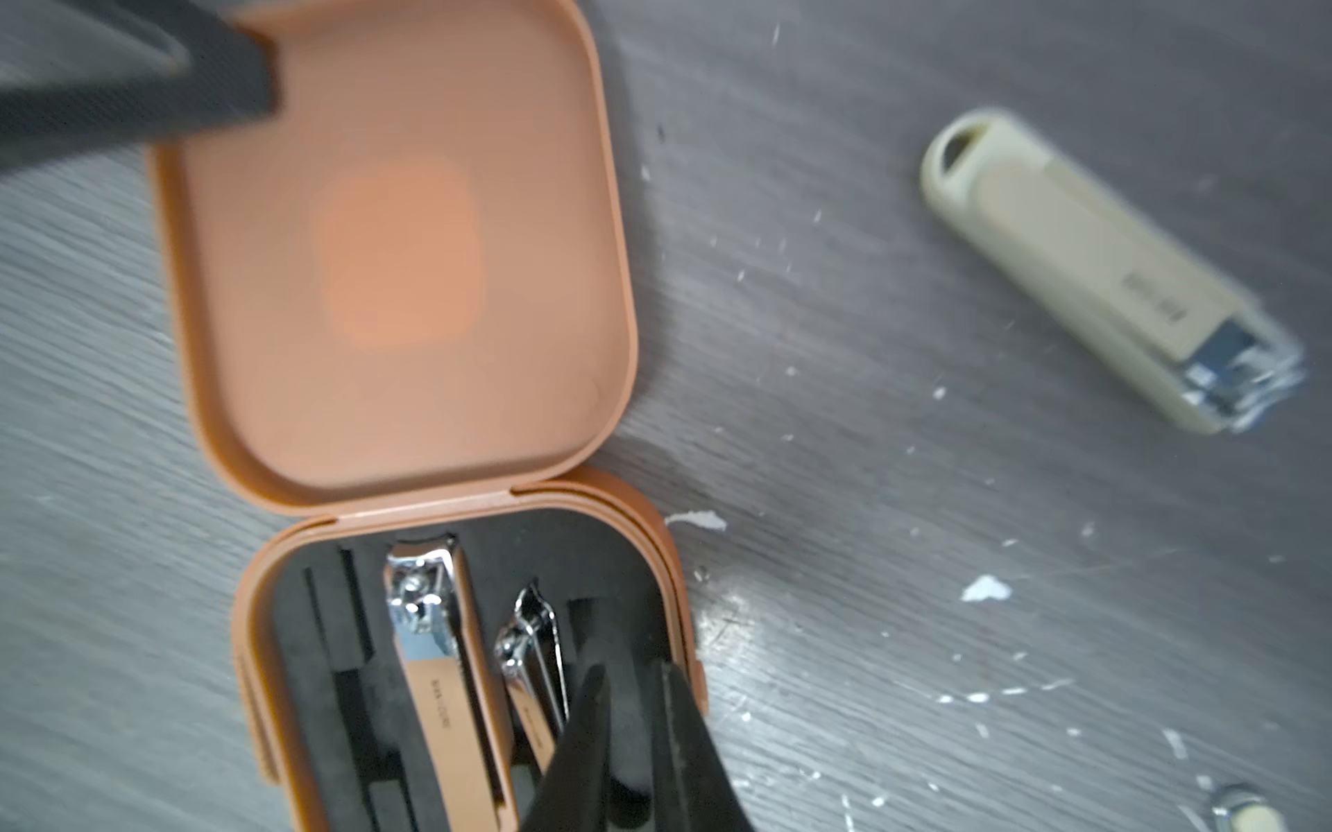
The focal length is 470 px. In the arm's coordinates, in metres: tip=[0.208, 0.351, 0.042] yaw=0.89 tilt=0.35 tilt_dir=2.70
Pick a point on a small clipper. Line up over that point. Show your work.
Small clipper: at (1181, 331)
Spot straight below the gripper: (657, 648)
Error right in the picture ≈ 0.107 m
Error up in the picture ≈ 0.068 m
Picture right, in the arm's axes = (cos(yaw), sin(yaw)) = (cos(0.89), sin(0.89)) = (0.629, 0.777)
Picture up, in the arm's axes = (-sin(yaw), cos(yaw)) = (-0.777, 0.629)
Move = error right · picture right + error up · picture up = 0.107 · (0.629, 0.777) + 0.068 · (-0.777, 0.629) = (0.014, 0.126) m
Target = tip + move = (0.208, 0.351) + (0.014, 0.126) = (0.222, 0.477) m
Length of the move = √(0.014² + 0.126²) = 0.127 m
Lined up already (within 0.02 m)? 0.127 ≥ 0.02, so no
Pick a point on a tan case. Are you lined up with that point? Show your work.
Tan case: at (395, 235)
Spot straight below the gripper: (657, 648)
Error right in the picture ≈ -0.064 m
Error up in the picture ≈ 0.088 m
Picture right, in the arm's axes = (cos(yaw), sin(yaw)) = (cos(0.89), sin(0.89)) = (0.629, 0.777)
Picture up, in the arm's axes = (-sin(yaw), cos(yaw)) = (-0.777, 0.629)
Move = error right · picture right + error up · picture up = -0.064 · (0.629, 0.777) + 0.088 · (-0.777, 0.629) = (-0.109, 0.006) m
Target = tip + move = (0.208, 0.351) + (-0.109, 0.006) = (0.099, 0.357) m
Length of the move = √((-0.109)² + 0.006²) = 0.109 m
Lined up (within 0.02 m)? 0.109 ≥ 0.02, so no
